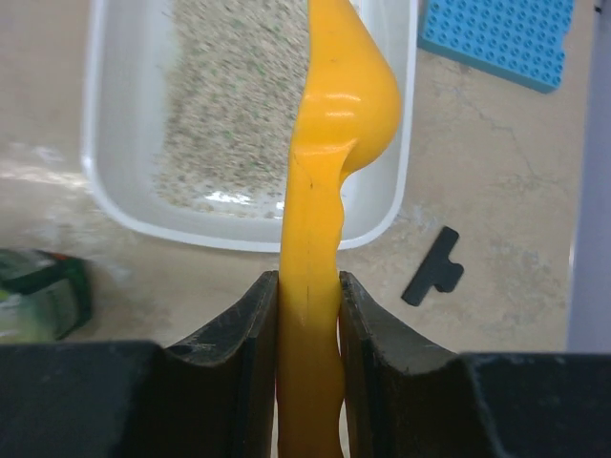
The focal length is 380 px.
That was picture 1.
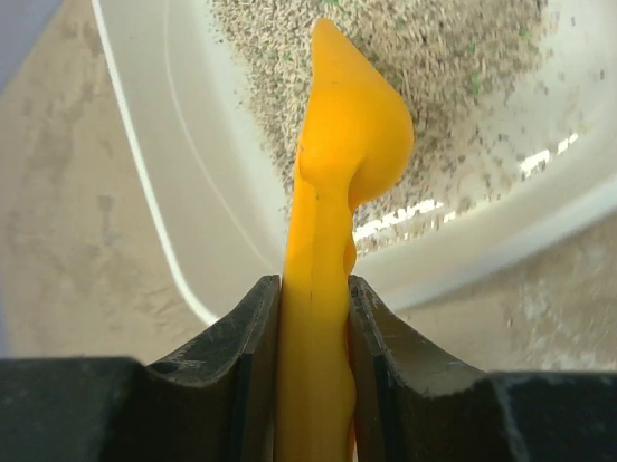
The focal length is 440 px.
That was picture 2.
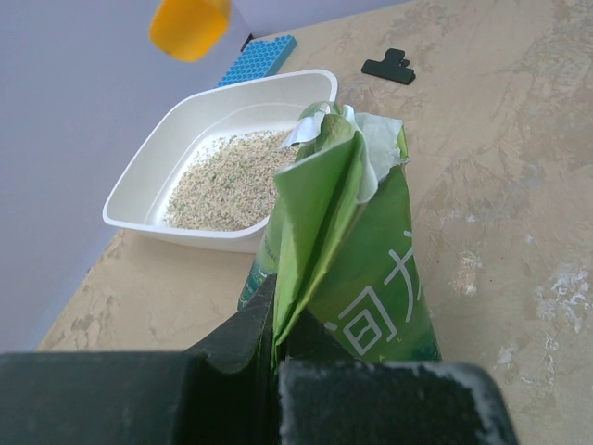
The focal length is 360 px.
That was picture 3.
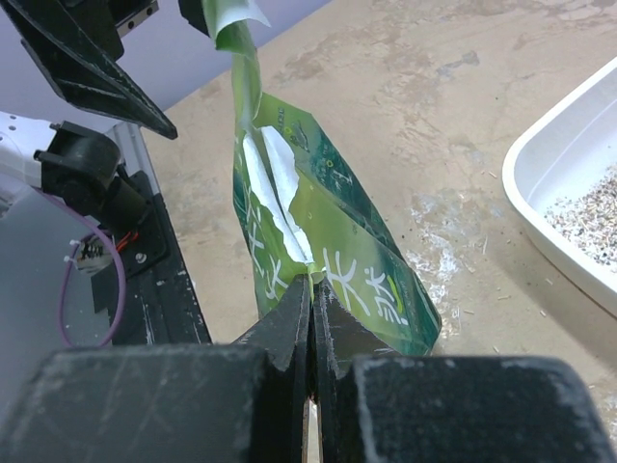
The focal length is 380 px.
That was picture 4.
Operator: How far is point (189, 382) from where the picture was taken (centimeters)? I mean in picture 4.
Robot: Around 3.2cm.
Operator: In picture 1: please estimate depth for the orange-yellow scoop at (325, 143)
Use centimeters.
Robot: Around 14.8cm.
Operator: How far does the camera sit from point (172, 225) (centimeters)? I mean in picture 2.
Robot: Around 27.6cm.
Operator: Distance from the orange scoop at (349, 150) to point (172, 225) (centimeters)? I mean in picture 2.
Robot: Around 15.3cm.
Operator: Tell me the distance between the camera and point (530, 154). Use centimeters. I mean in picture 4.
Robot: Around 30.8cm.
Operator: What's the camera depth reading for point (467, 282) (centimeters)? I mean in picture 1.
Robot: Around 44.9cm.
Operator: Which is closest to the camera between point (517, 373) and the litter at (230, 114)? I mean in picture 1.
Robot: Point (517, 373).
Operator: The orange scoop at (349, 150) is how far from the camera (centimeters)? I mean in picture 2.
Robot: Around 16.3cm.
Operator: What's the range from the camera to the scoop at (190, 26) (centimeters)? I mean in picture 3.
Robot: Around 35.2cm.
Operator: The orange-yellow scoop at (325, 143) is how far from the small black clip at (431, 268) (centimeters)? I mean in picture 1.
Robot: Around 32.1cm.
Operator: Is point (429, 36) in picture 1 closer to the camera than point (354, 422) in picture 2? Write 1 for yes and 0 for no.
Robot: 0
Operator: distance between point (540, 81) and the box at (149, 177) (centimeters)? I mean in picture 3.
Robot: Around 57.9cm.
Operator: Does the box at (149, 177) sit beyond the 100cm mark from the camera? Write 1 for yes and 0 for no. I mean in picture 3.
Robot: 0
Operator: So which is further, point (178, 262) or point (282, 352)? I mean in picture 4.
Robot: Point (178, 262).
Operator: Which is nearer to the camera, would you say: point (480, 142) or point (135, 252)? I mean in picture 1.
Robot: Point (135, 252).
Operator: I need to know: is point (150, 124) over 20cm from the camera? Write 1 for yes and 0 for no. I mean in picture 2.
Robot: 1
